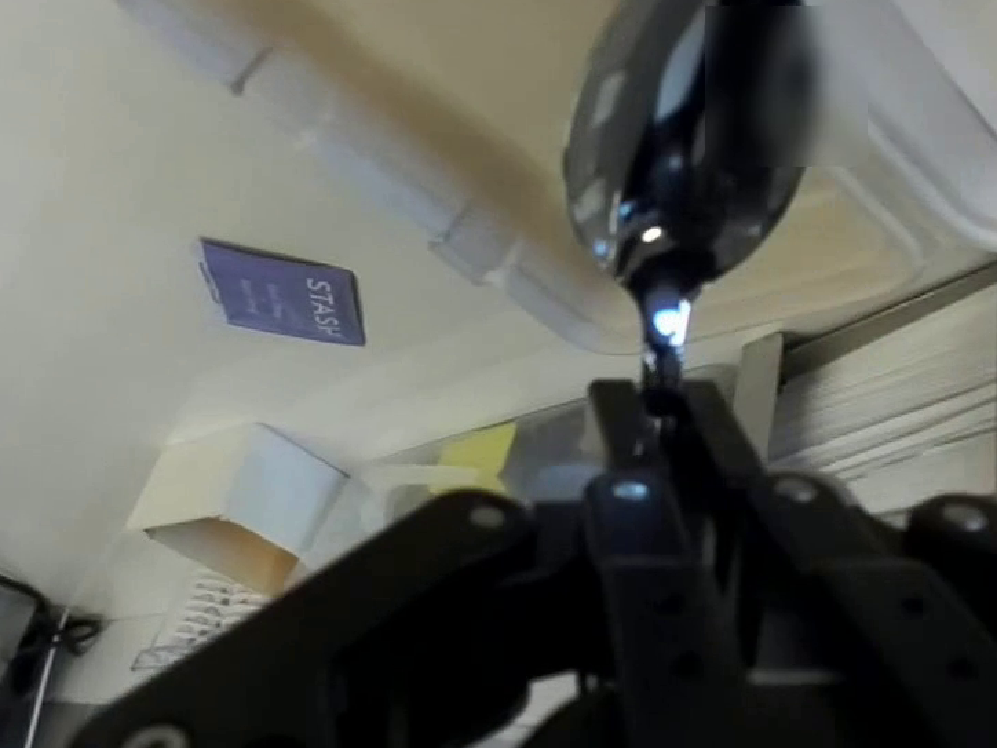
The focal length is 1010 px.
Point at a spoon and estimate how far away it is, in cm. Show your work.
Pixel: (646, 124)
Opposite edges: (569, 131), (791, 198)
Span in the image = sqrt((791 - 569)^2 + (198 - 131)^2) = 232 px
Real span: about 3.8 cm
Depth = focal length * real span / span in the image = 1010 * 3.8 / 232 = 16.5 cm
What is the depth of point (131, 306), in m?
0.536
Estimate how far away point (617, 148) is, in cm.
16.1
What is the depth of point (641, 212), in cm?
16.2
